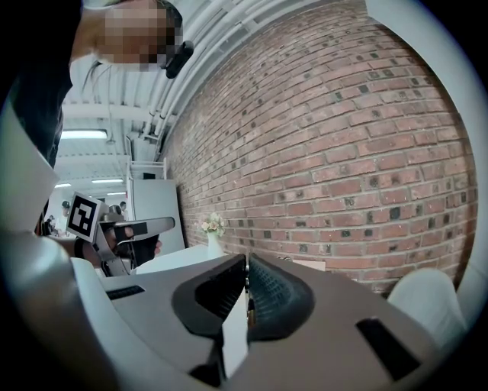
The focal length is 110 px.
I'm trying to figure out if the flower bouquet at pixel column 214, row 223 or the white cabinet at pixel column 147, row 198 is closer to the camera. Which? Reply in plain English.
Out of the flower bouquet at pixel column 214, row 223 and the white cabinet at pixel column 147, row 198, closest to the camera is the flower bouquet.
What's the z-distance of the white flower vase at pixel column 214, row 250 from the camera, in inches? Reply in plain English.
The distance from the camera to the white flower vase at pixel column 214, row 250 is 26.6 inches.
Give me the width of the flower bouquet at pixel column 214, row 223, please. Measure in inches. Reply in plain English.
The real-world width of the flower bouquet at pixel column 214, row 223 is close to 5.6 inches.
